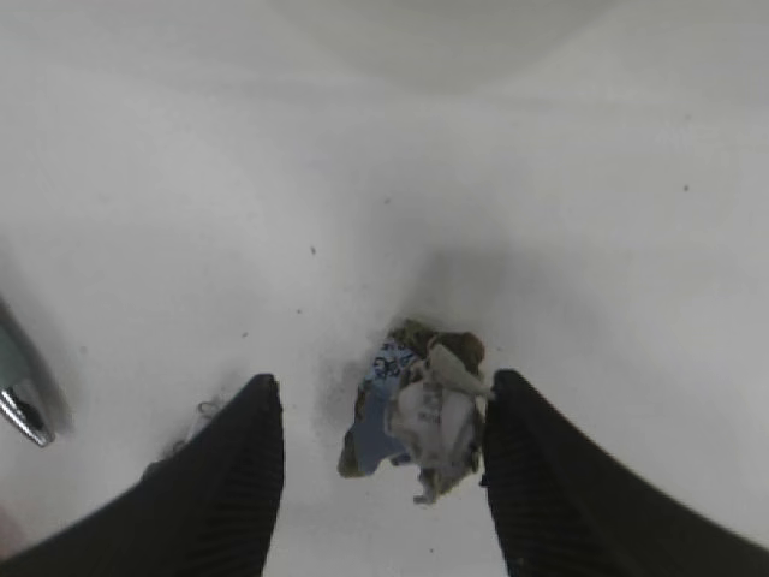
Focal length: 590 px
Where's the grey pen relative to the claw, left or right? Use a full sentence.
With respect to the fingers, the grey pen is located on the left.
